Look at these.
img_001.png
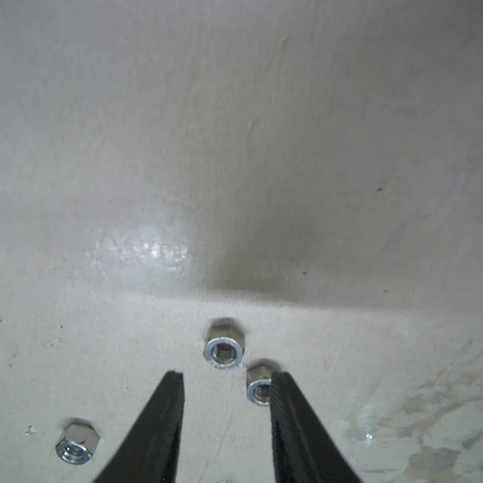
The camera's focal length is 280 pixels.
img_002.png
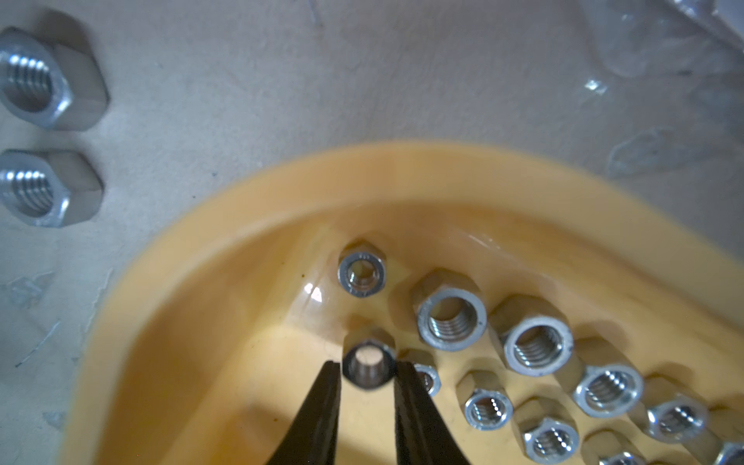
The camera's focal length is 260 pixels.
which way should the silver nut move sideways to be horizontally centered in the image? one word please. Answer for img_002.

Left.

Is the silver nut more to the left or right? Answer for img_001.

Left.

